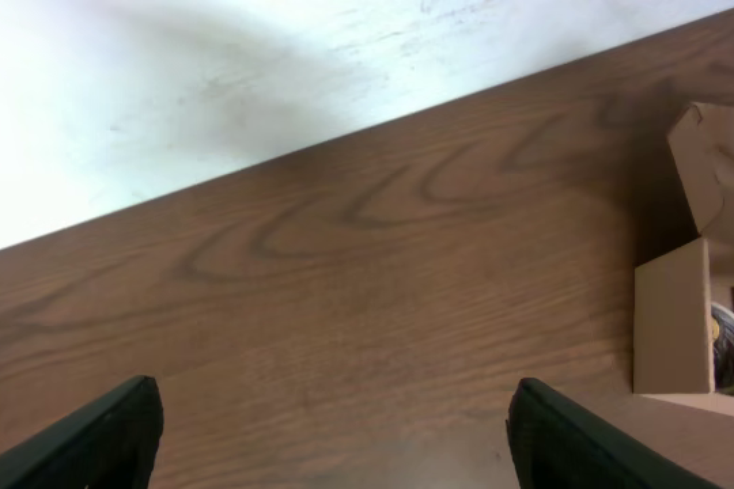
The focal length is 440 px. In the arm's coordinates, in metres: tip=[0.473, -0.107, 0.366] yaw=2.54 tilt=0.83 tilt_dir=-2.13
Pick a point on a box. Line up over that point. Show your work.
Box: at (697, 273)
Where the gripper would land: (347, 412)
Error right in the picture ≈ 0.305 m
Error up in the picture ≈ 0.112 m
Picture right, in the arm's axes = (cos(yaw), sin(yaw)) = (cos(2.54), sin(2.54)) = (-0.824, 0.566)
Picture up, in the arm's axes = (-sin(yaw), cos(yaw)) = (-0.566, -0.824)
Move = error right × picture right + error up × picture up = 0.305 × (-0.824, 0.566) + 0.112 × (-0.566, -0.824) = (-0.315, 0.080) m
Goal = tip + move = (0.473, -0.107) + (-0.315, 0.080) = (0.158, -0.027) m
Length of the move = √((-0.315)² + 0.080²) = 0.325 m
Lined up before moving (within 0.02 m)? 0.325 ≥ 0.02, so no
